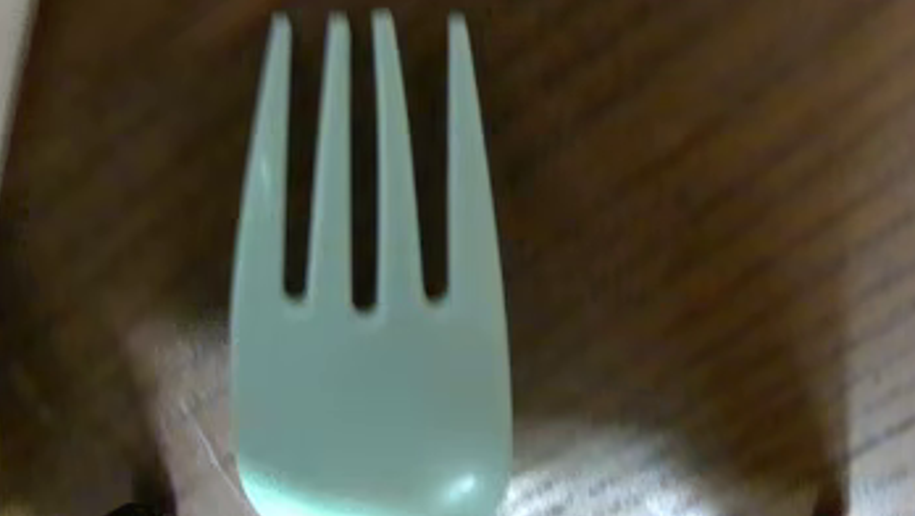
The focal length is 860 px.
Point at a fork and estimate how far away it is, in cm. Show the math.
Position in the image: (372, 388)
Opposite edges: (232, 377), (508, 377)
Span in pixels = 508 - 232 = 276 px
Physical span: about 2.6 cm
Depth = focal length * physical span / span in pixels = 860 * 2.6 / 276 = 8.1 cm
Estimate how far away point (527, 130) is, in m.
0.077
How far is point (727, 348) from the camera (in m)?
0.085
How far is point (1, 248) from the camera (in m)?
0.083
